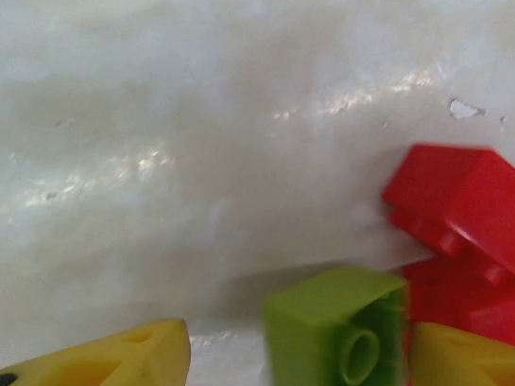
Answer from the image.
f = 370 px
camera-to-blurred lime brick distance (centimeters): 8.3
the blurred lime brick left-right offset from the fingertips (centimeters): 0.7 right
